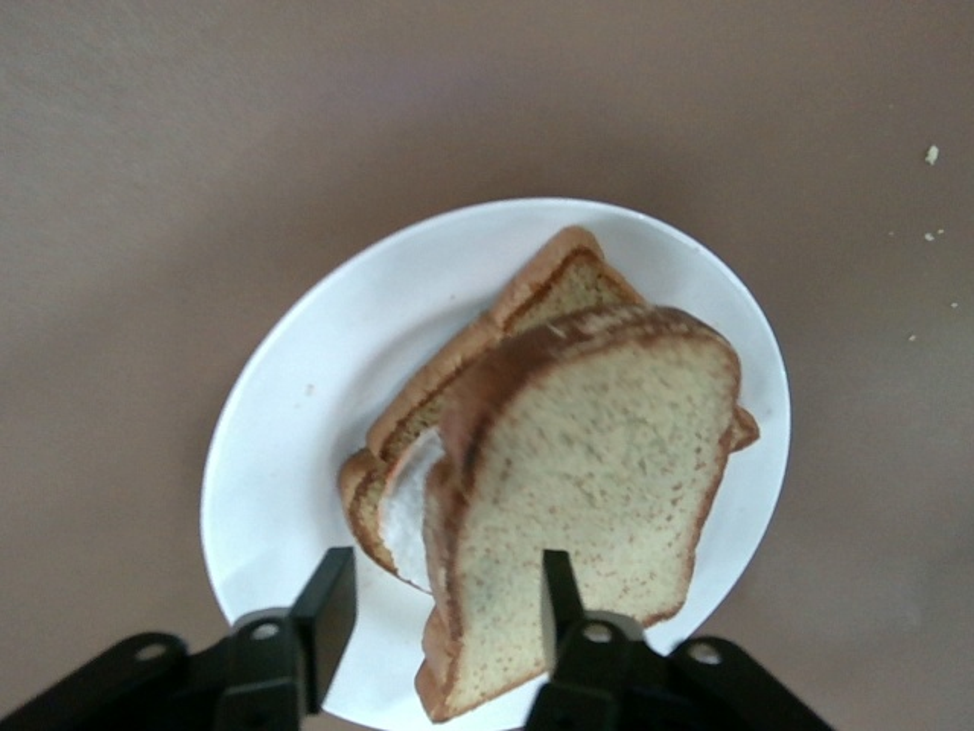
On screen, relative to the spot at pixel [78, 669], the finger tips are higher.
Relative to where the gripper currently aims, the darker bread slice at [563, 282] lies 3.4 cm right and 8.3 cm up.
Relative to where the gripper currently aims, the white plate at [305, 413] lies 4.8 cm left and 4.2 cm up.
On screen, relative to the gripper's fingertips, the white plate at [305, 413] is higher.
